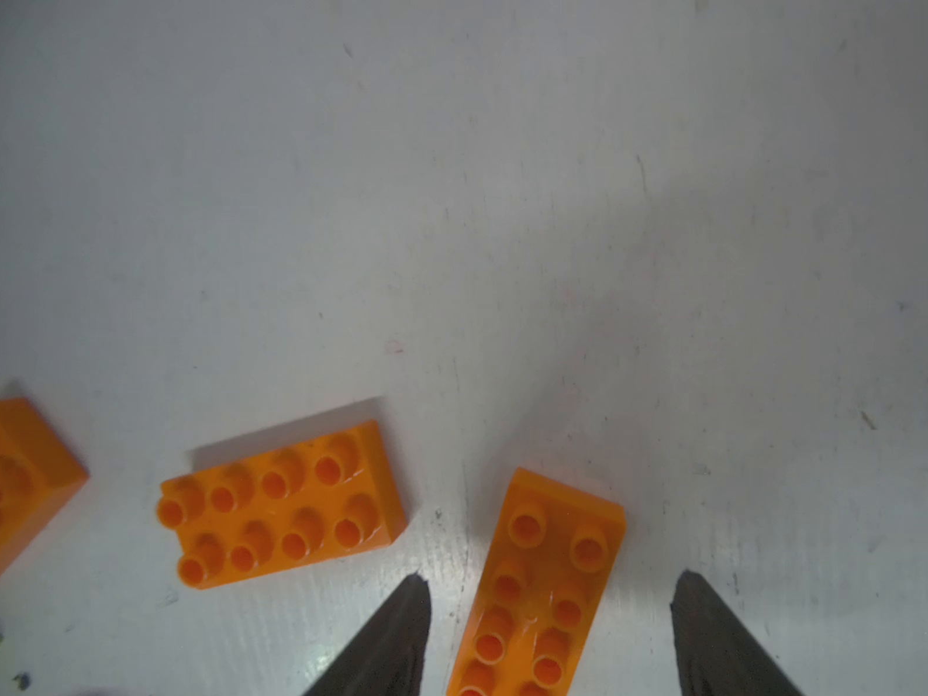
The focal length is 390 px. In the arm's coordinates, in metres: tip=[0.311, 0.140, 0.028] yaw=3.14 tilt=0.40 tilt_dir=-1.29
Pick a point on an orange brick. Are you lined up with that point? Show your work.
Orange brick: pixel (539, 589)
Going straight down, the gripper lands at: (531, 581)
Error right in the picture ≈ 0.002 m
Error up in the picture ≈ -0.002 m
Picture right, in the arm's axes = (cos(yaw), sin(yaw)) = (cos(3.14), sin(3.14)) = (-1.000, 0.002)
Picture up, in the arm's axes = (-sin(yaw), cos(yaw)) = (-0.002, -1.000)
Move = error right * picture right + error up * picture up = 0.002 * (-1.000, 0.002) + (-0.002) * (-0.002, -1.000) = (-0.002, 0.002) m
Goal = tip + move = (0.311, 0.140) + (-0.002, 0.002) = (0.309, 0.142) m
Distance to move = sqrt((-0.002)^2 + 0.002^2) = 0.003 m
Lined up (within 0.02 m)? 0.003 < 0.02, so yes
